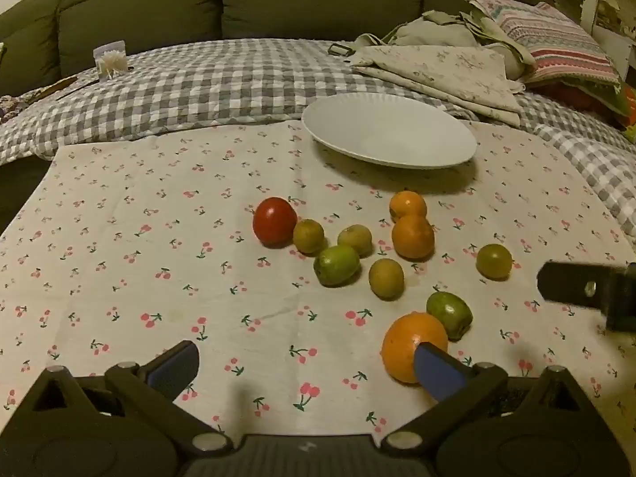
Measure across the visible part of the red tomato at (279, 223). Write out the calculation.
Physical span ≈ 3.4 cm
Endpoints: (253, 216), (294, 228)
Span in the image = √((294 − 253)² + (228 − 216)²) = 43 px
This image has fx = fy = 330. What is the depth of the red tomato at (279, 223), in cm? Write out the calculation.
Distance from the camera = focal length × physical span ÷ span in the image = 330 × 3.4 ÷ 43 = 26.1 cm
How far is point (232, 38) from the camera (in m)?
0.76
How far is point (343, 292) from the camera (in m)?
0.24
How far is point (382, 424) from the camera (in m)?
0.17
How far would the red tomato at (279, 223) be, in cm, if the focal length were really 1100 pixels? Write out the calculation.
Distance from the camera = focal length × physical span ÷ span in the image = 1100 × 3.4 ÷ 43 = 87.0 cm
